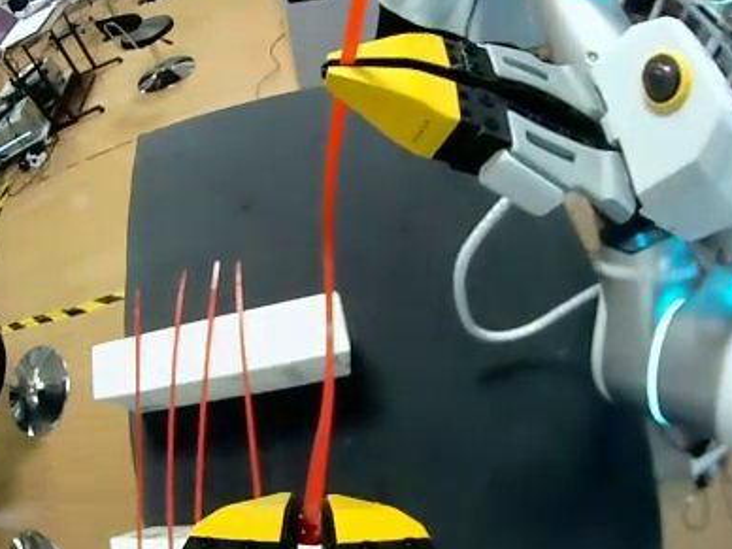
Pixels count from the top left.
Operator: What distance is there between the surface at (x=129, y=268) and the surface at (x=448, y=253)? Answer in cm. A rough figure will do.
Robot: About 47 cm.
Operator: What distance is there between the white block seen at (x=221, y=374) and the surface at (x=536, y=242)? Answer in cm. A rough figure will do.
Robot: About 46 cm.
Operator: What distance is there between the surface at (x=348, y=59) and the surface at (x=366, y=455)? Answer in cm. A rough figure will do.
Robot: About 41 cm.
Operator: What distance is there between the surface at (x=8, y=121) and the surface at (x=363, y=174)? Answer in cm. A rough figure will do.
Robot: About 237 cm.
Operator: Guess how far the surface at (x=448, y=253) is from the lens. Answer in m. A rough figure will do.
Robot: I'd estimate 0.54 m.
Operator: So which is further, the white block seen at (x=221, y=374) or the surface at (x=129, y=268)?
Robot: Farther: the surface at (x=129, y=268)
